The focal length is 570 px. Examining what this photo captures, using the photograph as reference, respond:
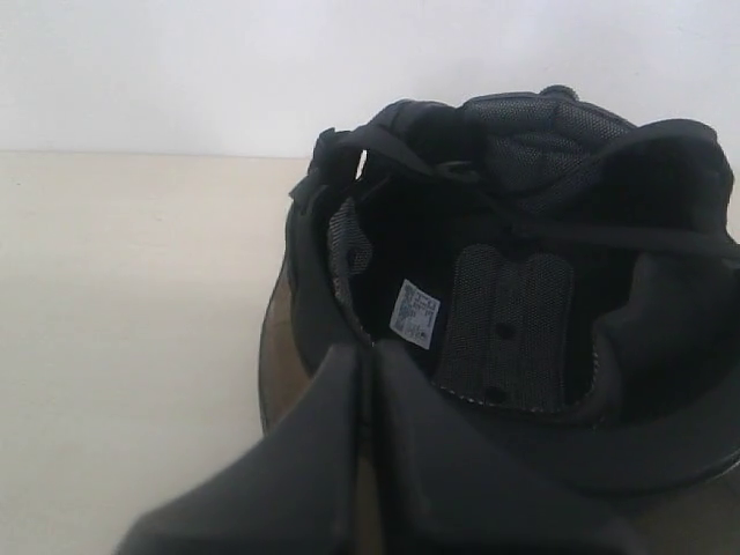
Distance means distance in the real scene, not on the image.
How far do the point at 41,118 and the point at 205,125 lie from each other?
176 millimetres

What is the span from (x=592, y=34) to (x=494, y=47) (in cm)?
10.1

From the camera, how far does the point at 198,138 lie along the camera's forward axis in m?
0.64

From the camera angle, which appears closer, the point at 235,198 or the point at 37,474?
the point at 37,474

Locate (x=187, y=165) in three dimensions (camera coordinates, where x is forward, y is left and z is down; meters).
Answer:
(0.633, 0.200, -0.095)

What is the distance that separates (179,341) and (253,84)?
312 millimetres

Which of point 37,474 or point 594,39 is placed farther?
point 594,39

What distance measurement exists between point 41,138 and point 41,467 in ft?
1.49

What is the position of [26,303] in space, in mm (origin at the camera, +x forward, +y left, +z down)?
(419, 249, 38)

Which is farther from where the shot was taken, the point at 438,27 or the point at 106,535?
the point at 438,27

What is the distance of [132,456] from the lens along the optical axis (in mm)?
314

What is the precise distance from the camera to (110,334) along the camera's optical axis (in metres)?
0.40

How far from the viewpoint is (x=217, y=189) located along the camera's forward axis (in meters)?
0.59

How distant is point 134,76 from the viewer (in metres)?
0.59

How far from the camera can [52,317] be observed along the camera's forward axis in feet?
1.34

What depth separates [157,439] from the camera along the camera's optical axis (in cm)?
32.4

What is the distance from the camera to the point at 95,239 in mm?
496

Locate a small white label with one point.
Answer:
(415, 316)
